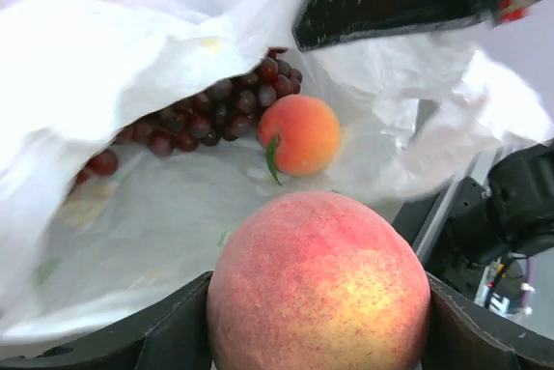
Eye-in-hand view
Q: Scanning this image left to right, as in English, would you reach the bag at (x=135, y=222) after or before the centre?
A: Before
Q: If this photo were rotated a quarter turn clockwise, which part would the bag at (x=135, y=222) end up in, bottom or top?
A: Top
